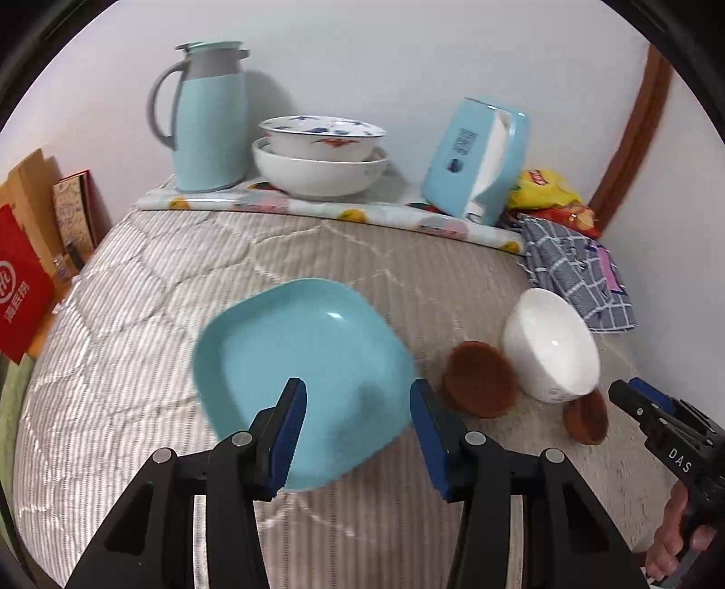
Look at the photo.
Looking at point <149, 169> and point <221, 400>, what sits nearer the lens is point <221, 400>.
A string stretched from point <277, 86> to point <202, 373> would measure 0.46 meters.
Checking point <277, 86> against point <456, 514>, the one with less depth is point <456, 514>.
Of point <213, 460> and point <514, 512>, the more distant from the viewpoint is point <514, 512>.
